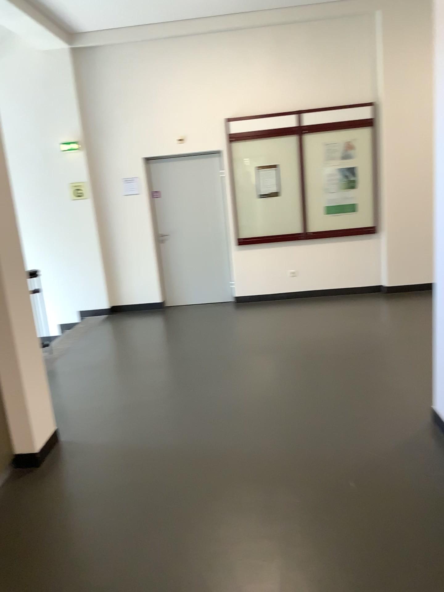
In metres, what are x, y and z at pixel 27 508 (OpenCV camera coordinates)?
(-1.03, 1.17, 2.62)

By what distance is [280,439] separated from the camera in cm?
308

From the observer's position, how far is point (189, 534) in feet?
7.57

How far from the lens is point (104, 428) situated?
3.43 metres

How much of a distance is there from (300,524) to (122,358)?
286 cm

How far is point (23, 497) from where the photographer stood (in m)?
2.72

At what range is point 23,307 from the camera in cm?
290

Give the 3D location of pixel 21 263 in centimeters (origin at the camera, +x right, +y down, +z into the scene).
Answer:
(-117, -15, 287)

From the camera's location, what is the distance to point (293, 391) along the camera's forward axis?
3760 mm

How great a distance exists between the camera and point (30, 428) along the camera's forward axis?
9.89 feet

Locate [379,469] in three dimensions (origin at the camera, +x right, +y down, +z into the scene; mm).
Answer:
(860, 978, 2672)

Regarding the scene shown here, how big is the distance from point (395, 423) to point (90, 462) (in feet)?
6.32

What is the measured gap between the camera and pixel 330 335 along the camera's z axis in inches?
195

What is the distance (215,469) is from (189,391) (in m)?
1.17

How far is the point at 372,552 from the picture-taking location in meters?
2.10

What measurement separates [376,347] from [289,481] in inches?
87.1

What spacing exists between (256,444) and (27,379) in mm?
1455

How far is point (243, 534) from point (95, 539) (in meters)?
0.71
